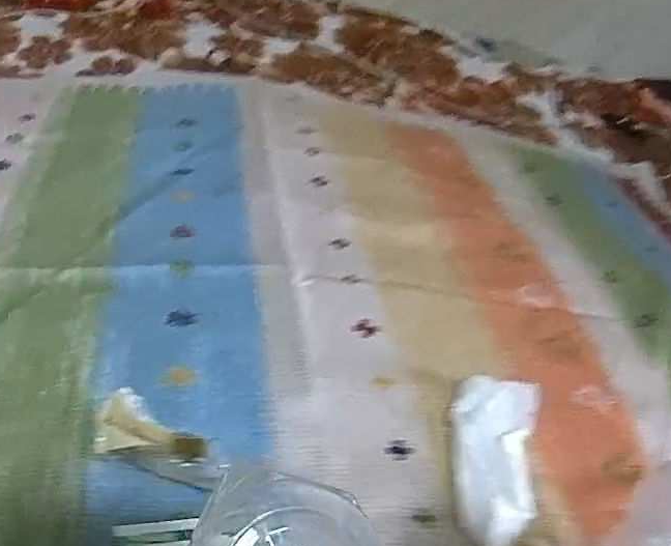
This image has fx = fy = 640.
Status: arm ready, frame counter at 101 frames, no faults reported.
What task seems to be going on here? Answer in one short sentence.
The task isn't clear, but it may involve picking up small items from a striped cloth.
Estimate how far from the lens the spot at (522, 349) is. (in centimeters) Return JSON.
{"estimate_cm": 54.2}
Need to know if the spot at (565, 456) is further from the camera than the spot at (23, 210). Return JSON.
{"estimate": false}
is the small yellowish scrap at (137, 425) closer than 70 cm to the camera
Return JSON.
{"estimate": true}
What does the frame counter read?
101 frames
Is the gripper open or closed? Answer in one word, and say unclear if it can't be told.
Unclear
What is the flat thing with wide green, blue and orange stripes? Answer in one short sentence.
It is a striped cloth with small patterned marks on it.
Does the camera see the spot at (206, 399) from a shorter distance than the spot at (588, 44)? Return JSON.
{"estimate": true}
